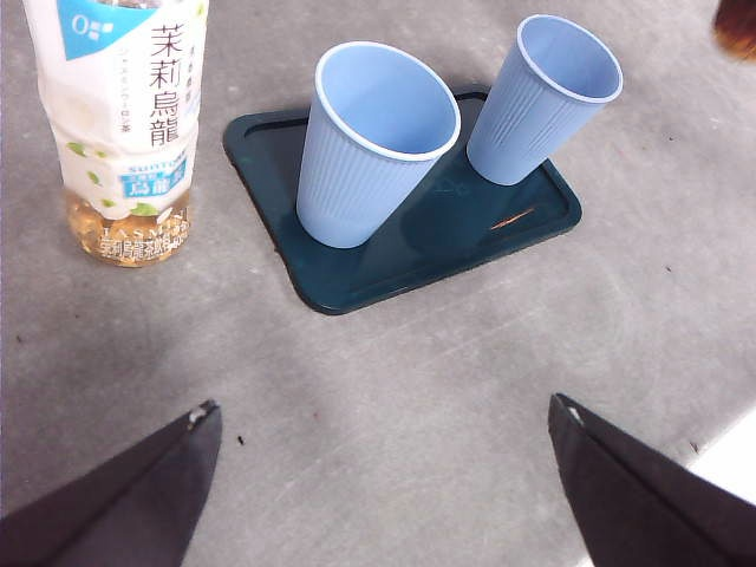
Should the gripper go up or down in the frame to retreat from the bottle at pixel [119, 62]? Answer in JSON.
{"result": "down"}
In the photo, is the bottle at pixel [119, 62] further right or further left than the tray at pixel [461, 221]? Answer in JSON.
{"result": "left"}
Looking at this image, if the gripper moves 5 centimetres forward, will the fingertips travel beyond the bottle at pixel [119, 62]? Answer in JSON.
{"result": false}
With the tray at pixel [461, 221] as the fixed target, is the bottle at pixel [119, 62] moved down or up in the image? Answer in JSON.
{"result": "down"}
